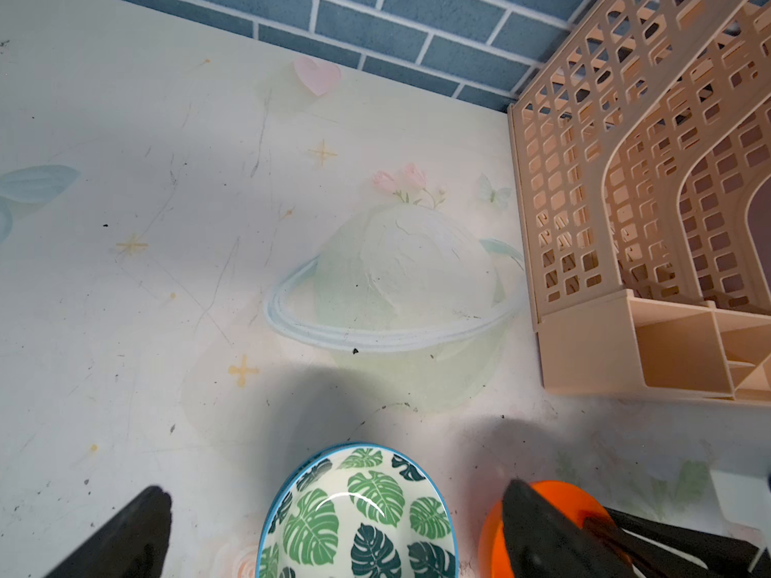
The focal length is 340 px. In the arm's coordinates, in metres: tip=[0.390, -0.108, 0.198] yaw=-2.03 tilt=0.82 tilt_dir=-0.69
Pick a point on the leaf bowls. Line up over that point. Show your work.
Leaf bowls: at (359, 516)
Going straight down, the gripper lands at: (279, 436)
Gap right in the image ≈ 0.057 m
Gap up in the image ≈ -0.050 m
Image right, in the arm's axes = (cos(yaw), sin(yaw)) = (cos(-2.03), sin(-2.03)) = (-0.443, -0.896)
Image up, in the arm's axes = (-sin(yaw), cos(yaw)) = (0.896, -0.443)
Move = gap right * image right + gap up * image up = 0.057 * (-0.443, -0.896) + (-0.050) * (0.896, -0.443) = (-0.070, -0.029) m
New position = tip + move = (0.390, -0.108) + (-0.070, -0.029) = (0.320, -0.137) m
Distance to move = sqrt((-0.070)^2 + (-0.029)^2) = 0.076 m
Lined up already (within 0.02 m)? 0.076 >= 0.02, so no
